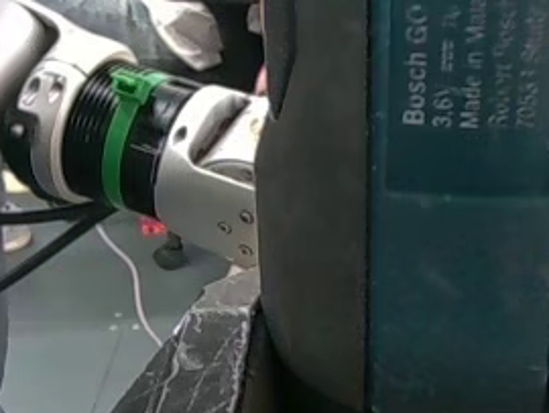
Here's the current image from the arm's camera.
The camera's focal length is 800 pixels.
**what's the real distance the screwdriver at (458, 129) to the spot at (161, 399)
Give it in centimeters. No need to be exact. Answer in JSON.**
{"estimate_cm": 3}

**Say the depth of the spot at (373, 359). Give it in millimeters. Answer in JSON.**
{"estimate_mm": 67}

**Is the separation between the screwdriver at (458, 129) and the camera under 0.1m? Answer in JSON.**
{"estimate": true}

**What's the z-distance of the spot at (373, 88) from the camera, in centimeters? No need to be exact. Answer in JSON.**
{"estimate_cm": 6}

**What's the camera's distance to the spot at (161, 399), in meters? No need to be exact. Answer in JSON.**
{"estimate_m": 0.07}

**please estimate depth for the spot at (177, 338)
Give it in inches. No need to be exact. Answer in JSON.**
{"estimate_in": 3}

